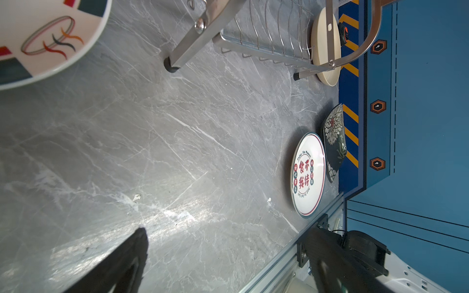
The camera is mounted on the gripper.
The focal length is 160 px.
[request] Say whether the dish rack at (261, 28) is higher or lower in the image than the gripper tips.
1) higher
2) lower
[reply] 1)
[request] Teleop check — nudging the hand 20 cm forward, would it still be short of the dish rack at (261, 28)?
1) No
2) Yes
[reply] 2)
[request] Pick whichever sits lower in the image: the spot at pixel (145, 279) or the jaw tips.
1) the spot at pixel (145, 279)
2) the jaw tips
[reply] 1)
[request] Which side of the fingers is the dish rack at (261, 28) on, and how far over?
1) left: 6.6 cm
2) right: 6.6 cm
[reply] 2)
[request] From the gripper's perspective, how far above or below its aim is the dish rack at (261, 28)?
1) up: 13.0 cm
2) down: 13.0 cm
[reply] 1)
